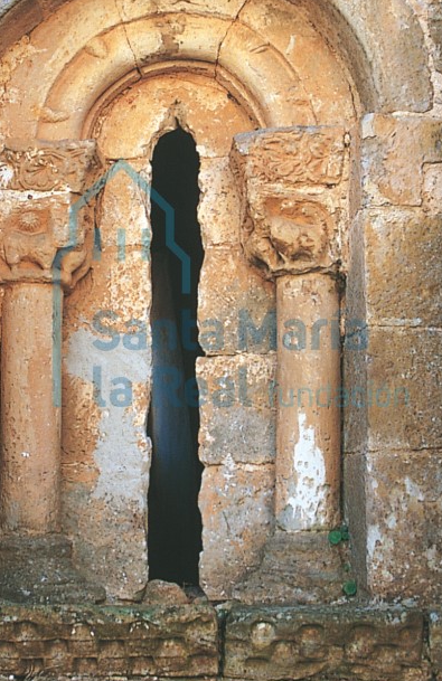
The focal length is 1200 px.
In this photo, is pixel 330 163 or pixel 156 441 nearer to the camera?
pixel 330 163

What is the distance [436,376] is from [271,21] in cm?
177

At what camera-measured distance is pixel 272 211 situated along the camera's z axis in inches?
199

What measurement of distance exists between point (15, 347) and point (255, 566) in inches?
54.0

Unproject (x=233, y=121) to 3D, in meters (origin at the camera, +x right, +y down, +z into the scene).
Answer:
(0.06, -1.00, 5.42)

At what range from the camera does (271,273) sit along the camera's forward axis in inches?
204

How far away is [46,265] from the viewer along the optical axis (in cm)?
505

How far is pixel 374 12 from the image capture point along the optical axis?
497cm

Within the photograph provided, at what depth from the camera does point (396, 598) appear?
4650 mm

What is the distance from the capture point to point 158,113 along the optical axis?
214 inches

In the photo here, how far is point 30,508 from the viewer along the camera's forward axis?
4.99 meters

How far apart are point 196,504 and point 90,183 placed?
194 centimetres

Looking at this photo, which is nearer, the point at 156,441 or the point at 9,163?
the point at 9,163

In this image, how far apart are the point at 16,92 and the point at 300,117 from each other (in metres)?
1.24

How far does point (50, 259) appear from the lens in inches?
199

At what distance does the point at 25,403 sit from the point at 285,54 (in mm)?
1899

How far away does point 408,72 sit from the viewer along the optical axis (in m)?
4.94

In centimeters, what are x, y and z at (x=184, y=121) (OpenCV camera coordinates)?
(-17, -100, 544)

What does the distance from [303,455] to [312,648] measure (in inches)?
32.7

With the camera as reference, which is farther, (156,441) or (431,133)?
(156,441)

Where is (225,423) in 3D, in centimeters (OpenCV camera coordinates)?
(2, 36, 521)
